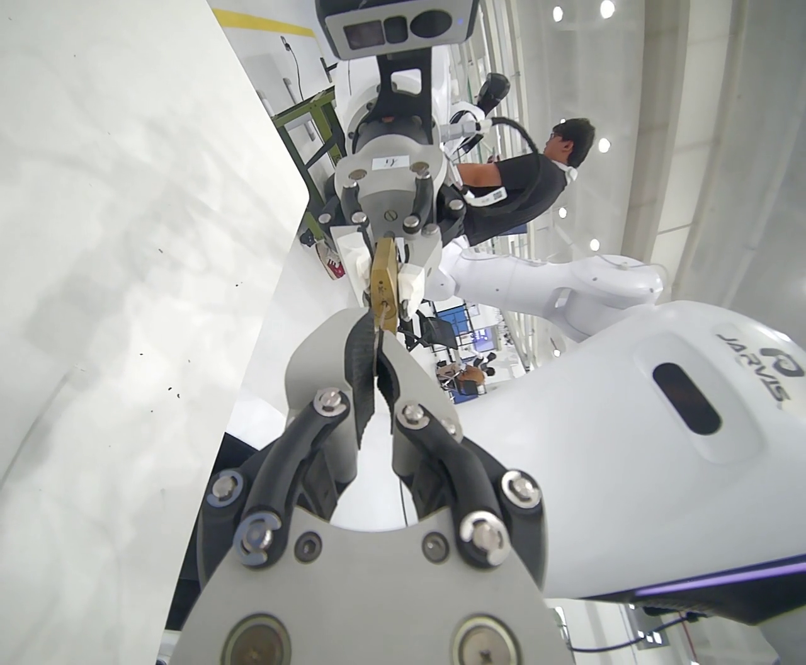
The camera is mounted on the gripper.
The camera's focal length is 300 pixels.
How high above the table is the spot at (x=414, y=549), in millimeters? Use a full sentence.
Measured up from the table, the spot at (x=414, y=549) is at 218 millimetres.
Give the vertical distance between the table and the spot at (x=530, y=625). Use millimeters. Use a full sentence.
Relative to the table, the height of the spot at (x=530, y=625) is 237 millimetres.
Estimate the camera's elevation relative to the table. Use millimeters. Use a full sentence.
The lens's height over the table is 238 millimetres.
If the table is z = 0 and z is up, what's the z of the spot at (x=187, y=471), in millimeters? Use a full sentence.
Measured up from the table, the spot at (x=187, y=471) is at 0 millimetres.
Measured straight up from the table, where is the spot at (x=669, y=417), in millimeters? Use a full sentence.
The spot at (x=669, y=417) is 381 millimetres above the table.
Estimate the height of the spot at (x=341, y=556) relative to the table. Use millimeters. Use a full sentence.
Relative to the table, the height of the spot at (x=341, y=556) is 205 millimetres.
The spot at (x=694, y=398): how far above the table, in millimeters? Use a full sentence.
Measured up from the table, the spot at (x=694, y=398) is at 403 millimetres.
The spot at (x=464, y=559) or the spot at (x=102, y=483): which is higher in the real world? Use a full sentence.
Of the spot at (x=464, y=559) and the spot at (x=102, y=483), the spot at (x=464, y=559) is higher.
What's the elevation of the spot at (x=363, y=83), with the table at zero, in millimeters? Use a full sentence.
The spot at (x=363, y=83) is 215 millimetres above the table.
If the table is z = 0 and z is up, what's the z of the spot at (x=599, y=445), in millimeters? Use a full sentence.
Relative to the table, the height of the spot at (x=599, y=445) is 326 millimetres.
